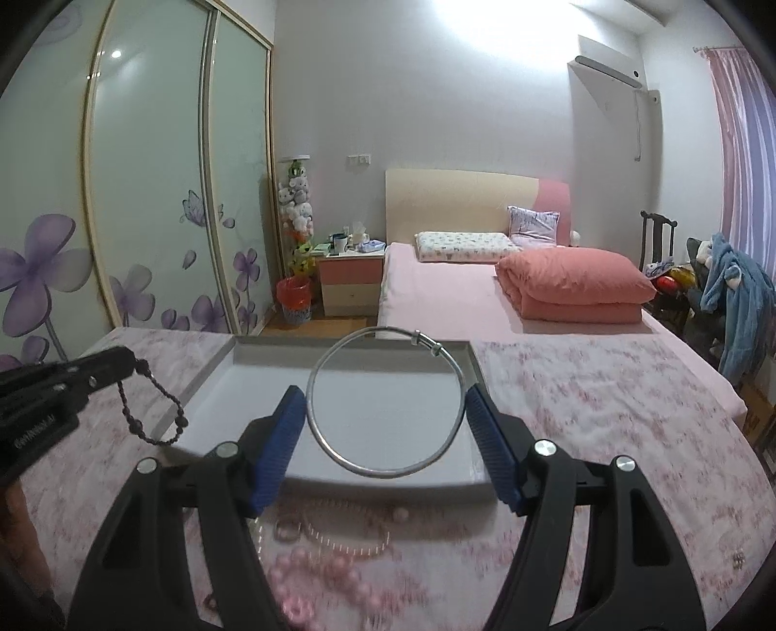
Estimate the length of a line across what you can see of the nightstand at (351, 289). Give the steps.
True size ≈ 45.3 cm
Opposite edges: (350, 251), (352, 315)
Apparent size = √((352 - 350)² + (315 - 251)²) = 64 px
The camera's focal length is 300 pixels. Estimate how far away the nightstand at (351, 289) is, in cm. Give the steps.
Depth = focal length · true size / apparent size = 300 · 45.3 / 64 = 212.3 cm
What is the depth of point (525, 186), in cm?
191.8
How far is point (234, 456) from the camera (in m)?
0.069
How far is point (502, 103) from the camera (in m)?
1.706
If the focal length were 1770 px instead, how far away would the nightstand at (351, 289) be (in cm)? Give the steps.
Depth = focal length · true size / apparent size = 1770 · 45.3 / 64 = 1252.8 cm
